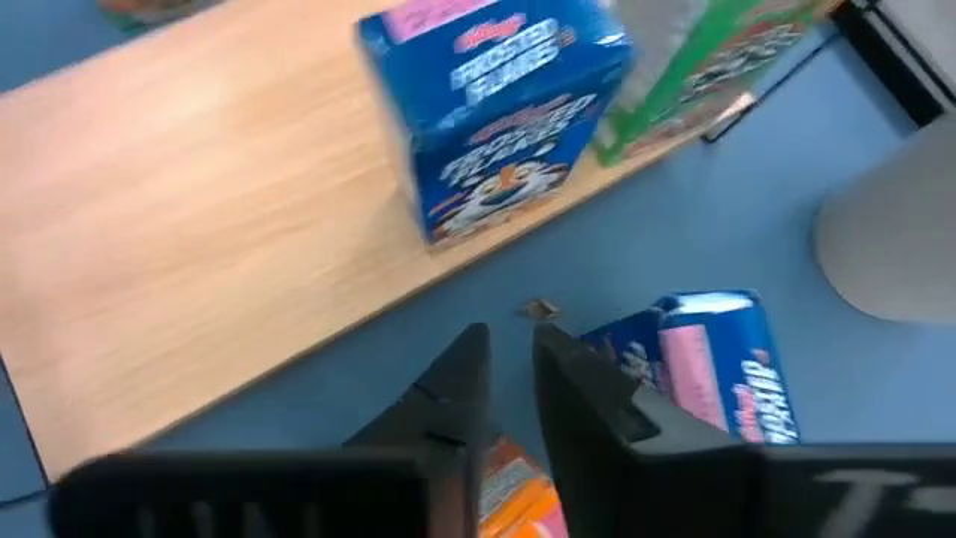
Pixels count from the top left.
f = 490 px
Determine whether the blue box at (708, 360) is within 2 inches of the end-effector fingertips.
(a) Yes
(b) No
(b) No
